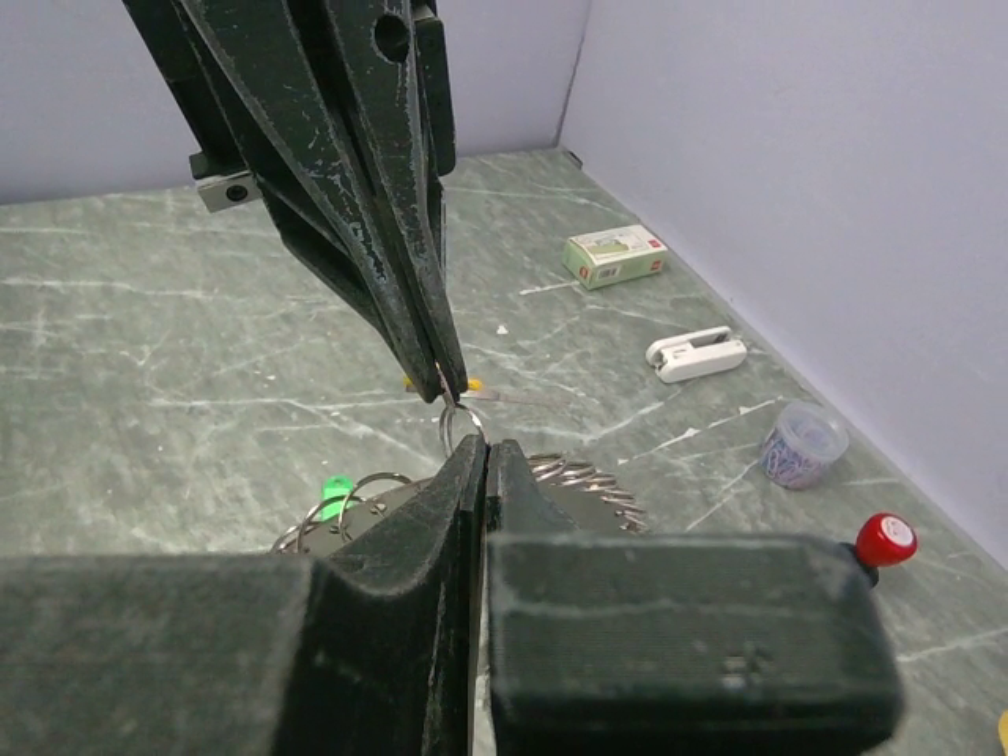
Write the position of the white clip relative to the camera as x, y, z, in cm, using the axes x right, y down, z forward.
17.8, -1.8, 60.9

